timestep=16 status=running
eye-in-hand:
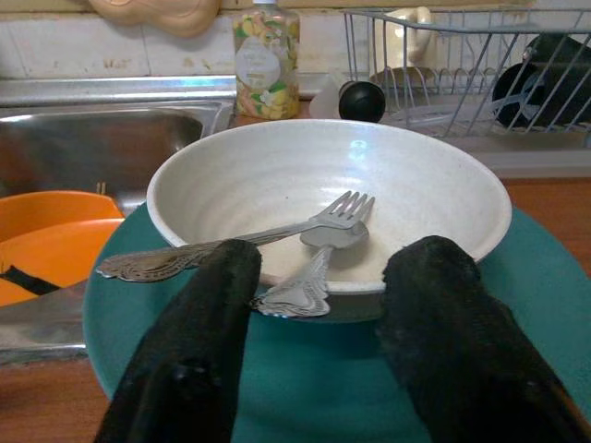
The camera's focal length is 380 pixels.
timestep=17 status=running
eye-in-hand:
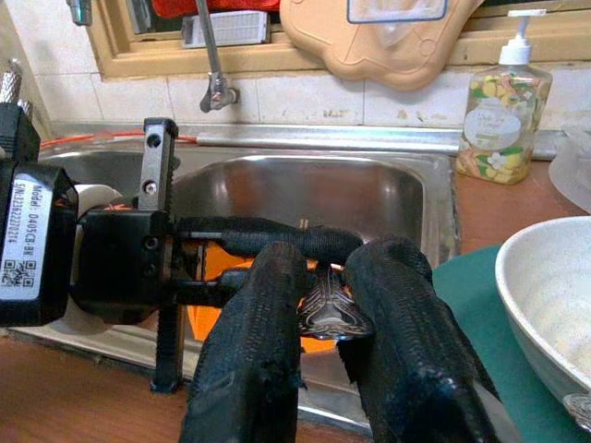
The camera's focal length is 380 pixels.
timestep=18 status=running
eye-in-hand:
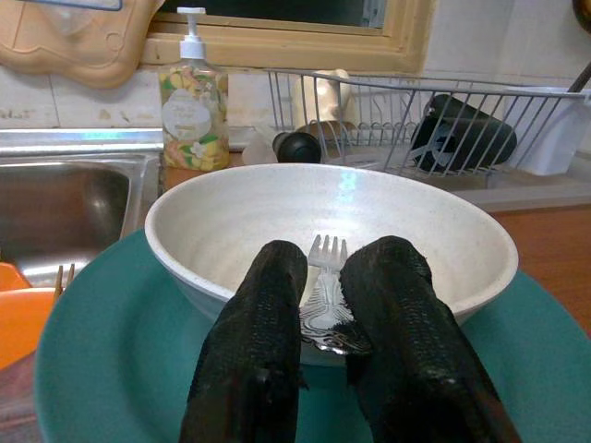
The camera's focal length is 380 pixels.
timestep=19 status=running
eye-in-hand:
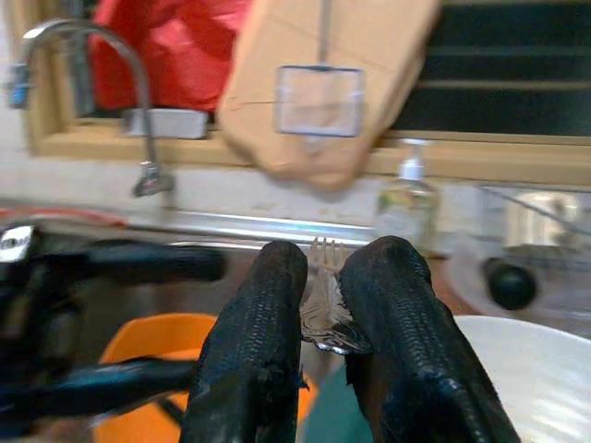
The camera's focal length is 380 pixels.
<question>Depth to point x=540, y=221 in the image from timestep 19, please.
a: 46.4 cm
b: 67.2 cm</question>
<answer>a</answer>
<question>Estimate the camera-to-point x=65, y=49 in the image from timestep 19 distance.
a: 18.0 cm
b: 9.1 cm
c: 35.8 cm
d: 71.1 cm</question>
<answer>d</answer>
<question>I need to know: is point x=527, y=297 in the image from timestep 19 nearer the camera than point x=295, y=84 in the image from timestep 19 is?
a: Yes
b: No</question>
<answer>a</answer>
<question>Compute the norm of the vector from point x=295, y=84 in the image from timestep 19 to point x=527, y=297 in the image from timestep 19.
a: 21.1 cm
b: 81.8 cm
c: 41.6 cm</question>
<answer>c</answer>
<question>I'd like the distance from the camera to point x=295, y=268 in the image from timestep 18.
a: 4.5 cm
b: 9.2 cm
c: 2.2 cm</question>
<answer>b</answer>
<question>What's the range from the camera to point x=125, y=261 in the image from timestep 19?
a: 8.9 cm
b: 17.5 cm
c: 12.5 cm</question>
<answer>b</answer>
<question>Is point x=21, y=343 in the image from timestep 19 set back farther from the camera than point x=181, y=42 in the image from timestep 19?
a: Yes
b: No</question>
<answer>b</answer>
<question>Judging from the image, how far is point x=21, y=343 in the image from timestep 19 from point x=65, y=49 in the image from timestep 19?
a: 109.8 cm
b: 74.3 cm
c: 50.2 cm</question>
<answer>b</answer>
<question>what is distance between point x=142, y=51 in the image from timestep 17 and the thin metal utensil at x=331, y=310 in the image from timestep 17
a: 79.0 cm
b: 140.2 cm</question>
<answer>a</answer>
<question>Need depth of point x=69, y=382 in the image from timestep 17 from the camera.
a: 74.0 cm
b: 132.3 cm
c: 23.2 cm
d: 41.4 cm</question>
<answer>c</answer>
